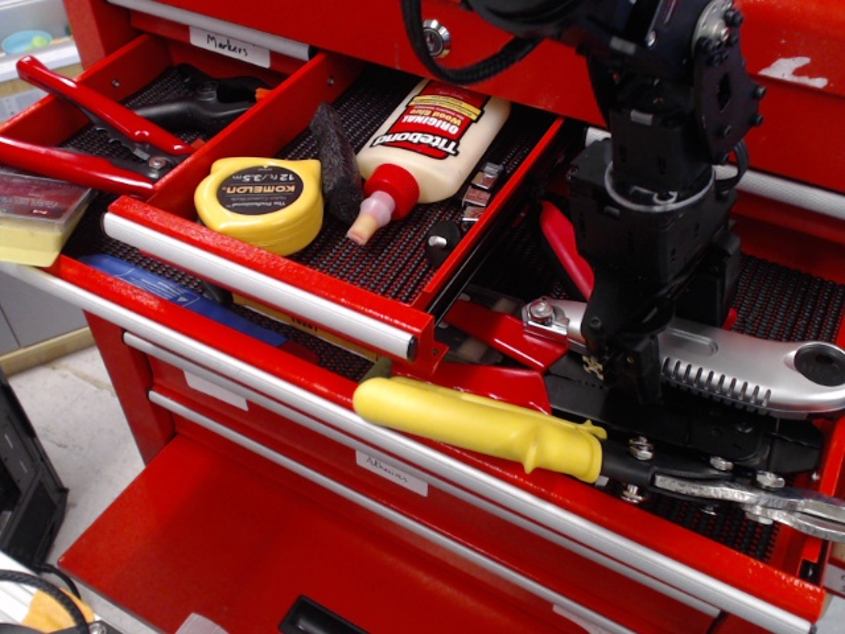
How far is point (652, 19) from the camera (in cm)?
22.4
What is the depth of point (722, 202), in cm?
34.6
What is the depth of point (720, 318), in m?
0.379
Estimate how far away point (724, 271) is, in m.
0.354
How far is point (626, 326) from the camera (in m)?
0.329
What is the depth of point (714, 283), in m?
0.363
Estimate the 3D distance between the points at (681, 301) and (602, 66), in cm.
16.2
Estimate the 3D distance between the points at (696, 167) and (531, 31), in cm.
11.6
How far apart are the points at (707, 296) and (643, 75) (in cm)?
15.1
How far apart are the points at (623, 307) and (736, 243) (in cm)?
6.9
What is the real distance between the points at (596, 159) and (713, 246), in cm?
7.6
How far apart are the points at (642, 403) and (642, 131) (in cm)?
13.2
